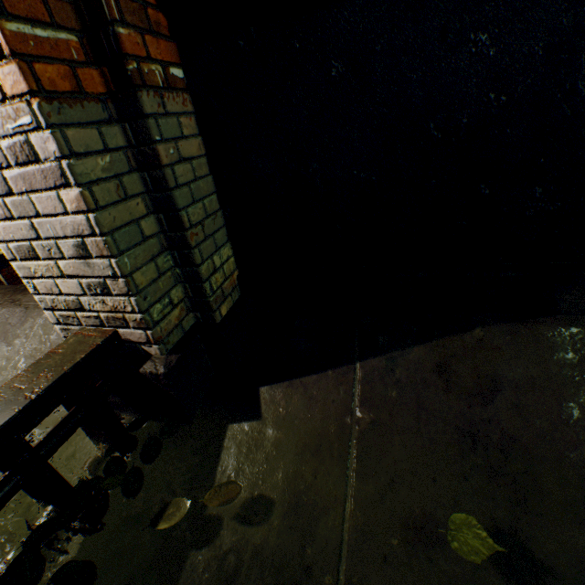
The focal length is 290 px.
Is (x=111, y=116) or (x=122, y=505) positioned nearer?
(x=111, y=116)

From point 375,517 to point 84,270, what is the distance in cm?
157

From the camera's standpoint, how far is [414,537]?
1.05 meters

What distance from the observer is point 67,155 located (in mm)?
1009

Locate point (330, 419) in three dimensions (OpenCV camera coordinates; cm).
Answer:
(18, 61, 142)

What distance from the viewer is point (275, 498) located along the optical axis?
1224mm

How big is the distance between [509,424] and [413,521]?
570mm

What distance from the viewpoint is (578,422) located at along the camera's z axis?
118 cm

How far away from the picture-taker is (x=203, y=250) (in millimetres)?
1504

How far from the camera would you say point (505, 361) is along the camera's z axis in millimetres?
1363

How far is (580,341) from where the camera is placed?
132 centimetres

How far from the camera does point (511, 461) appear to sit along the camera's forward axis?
3.81ft

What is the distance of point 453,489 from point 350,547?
17.7 inches

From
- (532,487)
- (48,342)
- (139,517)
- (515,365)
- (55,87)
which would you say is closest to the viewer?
(55,87)

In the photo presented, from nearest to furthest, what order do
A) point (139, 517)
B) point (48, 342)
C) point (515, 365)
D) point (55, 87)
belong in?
point (55, 87), point (139, 517), point (515, 365), point (48, 342)

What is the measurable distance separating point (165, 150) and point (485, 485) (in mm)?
1859

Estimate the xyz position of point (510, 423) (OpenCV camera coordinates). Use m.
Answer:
(0.92, 0.55, 1.23)

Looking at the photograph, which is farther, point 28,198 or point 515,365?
point 515,365

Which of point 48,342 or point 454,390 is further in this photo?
point 48,342

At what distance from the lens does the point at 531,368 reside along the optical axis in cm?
132

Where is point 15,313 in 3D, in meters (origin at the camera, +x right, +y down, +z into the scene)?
(-2.35, 0.18, 2.48)

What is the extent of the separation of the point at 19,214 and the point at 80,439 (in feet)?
3.96

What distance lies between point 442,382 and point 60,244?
1817 millimetres
